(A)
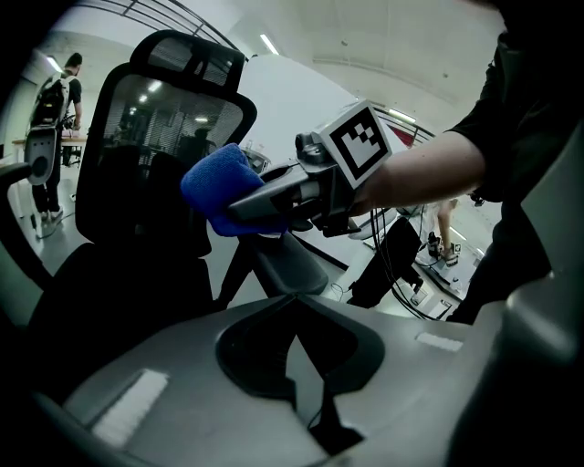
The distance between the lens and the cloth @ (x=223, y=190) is fourteen centimetres.
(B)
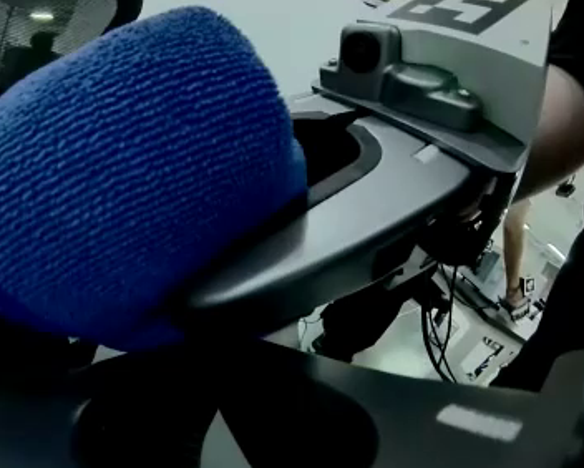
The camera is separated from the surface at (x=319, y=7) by one hundred seventy-one centimetres.
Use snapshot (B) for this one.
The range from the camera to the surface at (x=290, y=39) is one hundred seventy-nine centimetres.
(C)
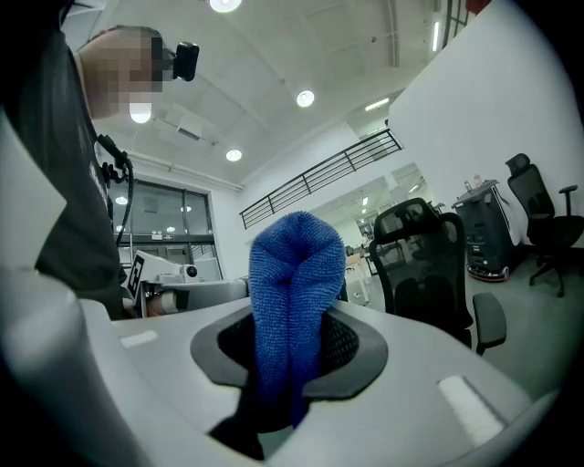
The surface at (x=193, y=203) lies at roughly four hundred forty-eight centimetres from the camera.
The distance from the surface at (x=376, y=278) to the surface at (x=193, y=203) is six hundred thirty-five centimetres.
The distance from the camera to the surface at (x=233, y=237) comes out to five hundred fifteen centimetres.
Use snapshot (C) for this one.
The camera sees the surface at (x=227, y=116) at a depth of three hundred fifty-seven centimetres.
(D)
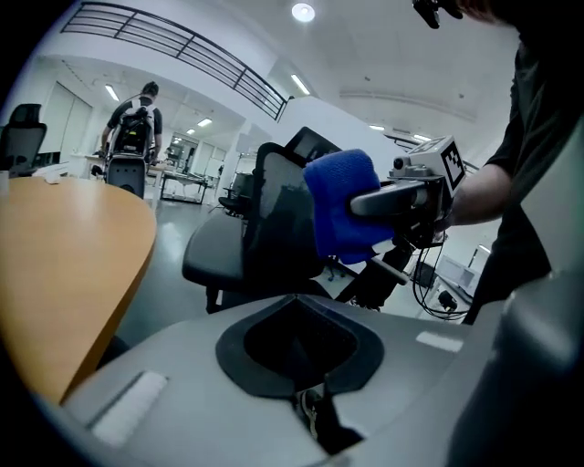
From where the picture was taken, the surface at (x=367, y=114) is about five hundred twenty centimetres away.
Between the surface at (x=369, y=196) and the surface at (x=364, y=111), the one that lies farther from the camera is the surface at (x=364, y=111).
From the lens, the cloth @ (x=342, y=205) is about sixteen centimetres away.
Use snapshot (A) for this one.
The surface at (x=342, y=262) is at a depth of two hundred twenty centimetres.
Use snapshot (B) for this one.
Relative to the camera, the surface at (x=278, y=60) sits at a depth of one hundred eighty-four centimetres.
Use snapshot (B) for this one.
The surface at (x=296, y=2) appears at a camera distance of one hundred seventy centimetres.
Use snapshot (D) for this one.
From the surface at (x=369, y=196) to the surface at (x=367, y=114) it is eight hundred twenty-seven centimetres.
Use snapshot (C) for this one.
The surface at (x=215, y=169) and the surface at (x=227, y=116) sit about two hundred twenty centimetres from each other.
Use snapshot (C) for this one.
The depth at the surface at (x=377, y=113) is four hundred fifty-eight centimetres.
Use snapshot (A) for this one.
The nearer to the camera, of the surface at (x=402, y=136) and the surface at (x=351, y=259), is the surface at (x=351, y=259).
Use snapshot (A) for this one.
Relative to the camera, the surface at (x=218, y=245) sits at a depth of one hundred forty-one centimetres.
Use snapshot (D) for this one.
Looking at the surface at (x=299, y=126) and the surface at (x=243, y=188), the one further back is the surface at (x=299, y=126).
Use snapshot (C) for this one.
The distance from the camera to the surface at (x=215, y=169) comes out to five hundred two centimetres.
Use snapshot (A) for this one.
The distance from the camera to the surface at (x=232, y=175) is fourteen centimetres.
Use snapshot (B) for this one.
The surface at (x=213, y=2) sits one hundred seventy centimetres from the camera.
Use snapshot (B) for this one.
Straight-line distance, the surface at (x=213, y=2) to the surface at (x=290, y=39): eighty-five centimetres.
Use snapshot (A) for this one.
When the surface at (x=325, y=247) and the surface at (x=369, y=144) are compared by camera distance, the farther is the surface at (x=325, y=247).
